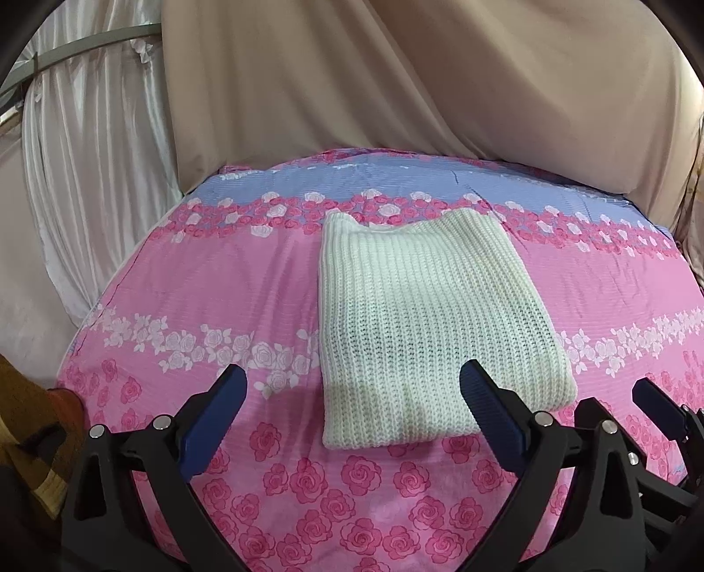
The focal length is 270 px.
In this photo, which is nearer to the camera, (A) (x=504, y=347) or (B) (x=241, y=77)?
(A) (x=504, y=347)

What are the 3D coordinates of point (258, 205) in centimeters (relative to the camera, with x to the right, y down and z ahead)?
(-16.8, -15.2, 46.8)

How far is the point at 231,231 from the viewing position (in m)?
0.42

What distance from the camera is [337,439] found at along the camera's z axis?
18.5 cm

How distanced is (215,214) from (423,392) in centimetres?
47.1

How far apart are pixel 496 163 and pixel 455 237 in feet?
1.60

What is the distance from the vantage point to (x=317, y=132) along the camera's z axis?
1.940ft

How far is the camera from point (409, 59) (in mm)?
408

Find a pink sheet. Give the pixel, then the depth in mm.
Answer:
[247, 282], 336 mm

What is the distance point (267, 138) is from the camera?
59.1 cm

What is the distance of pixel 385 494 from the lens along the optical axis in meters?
0.17

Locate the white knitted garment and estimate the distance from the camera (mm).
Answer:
(423, 326), 218 mm

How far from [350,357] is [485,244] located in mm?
191

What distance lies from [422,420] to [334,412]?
0.220 ft

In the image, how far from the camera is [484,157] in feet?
1.96

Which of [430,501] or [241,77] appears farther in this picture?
[241,77]

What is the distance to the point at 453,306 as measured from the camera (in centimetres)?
22.9

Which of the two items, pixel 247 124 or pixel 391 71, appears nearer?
pixel 391 71

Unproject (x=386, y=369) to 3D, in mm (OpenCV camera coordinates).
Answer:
(28, 63, 202)
